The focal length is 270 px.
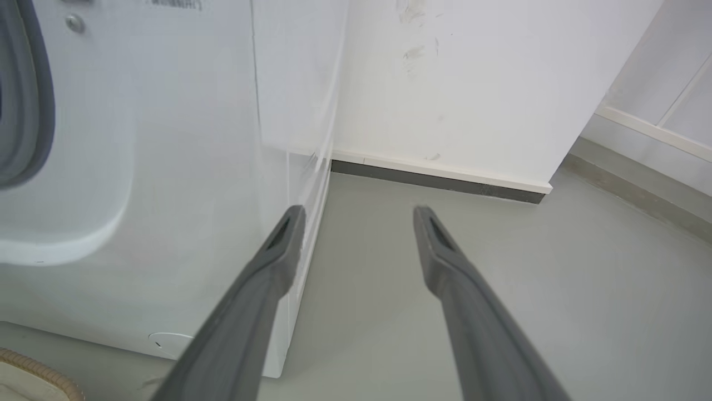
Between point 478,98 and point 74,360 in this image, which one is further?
point 478,98

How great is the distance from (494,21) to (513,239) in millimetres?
542

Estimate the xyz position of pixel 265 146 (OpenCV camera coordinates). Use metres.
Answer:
(-0.054, -0.031, 0.166)

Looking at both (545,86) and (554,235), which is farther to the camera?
(554,235)

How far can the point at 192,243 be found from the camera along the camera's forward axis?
214 millimetres

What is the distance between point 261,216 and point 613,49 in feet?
2.849

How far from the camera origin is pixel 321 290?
1.825 ft

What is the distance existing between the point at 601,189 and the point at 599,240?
1.209ft

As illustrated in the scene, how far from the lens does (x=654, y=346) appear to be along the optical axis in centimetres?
53.9

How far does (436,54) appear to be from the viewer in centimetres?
66.4

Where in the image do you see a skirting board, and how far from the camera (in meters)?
[439,181], 0.870 meters

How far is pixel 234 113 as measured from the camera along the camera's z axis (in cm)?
14.5

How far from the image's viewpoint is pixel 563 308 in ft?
1.937

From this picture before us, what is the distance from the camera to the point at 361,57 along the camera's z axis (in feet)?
2.248

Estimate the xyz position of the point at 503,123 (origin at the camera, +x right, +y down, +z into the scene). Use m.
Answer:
(0.403, -0.201, 0.743)

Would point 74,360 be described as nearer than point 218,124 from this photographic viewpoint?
No

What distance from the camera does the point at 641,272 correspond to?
2.325ft

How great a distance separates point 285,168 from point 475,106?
0.666 metres
